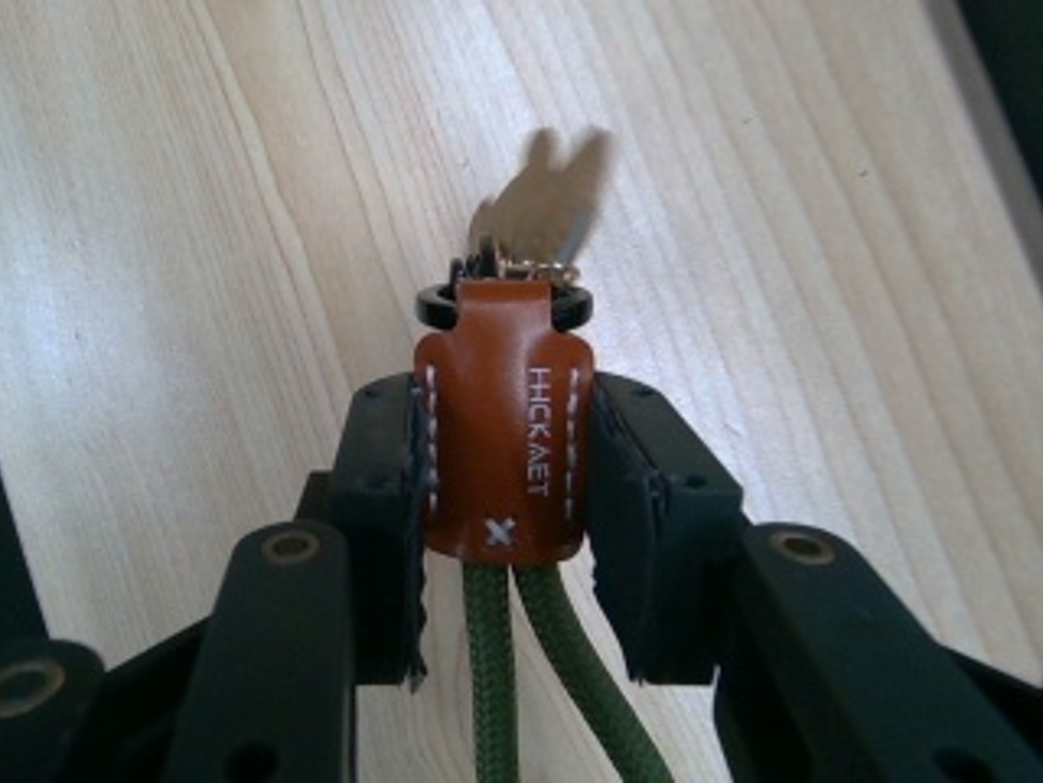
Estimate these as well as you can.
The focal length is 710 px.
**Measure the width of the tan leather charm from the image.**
0.019m

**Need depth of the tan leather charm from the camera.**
0.083m

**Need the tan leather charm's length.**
0.034m

